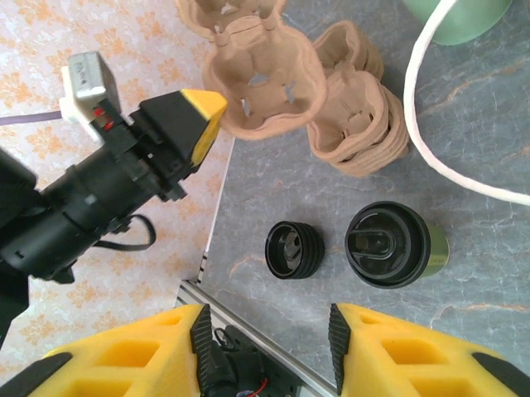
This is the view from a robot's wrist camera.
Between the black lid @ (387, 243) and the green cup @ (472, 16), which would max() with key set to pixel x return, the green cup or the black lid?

the green cup

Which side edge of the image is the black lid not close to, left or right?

left

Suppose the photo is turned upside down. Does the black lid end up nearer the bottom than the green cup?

no

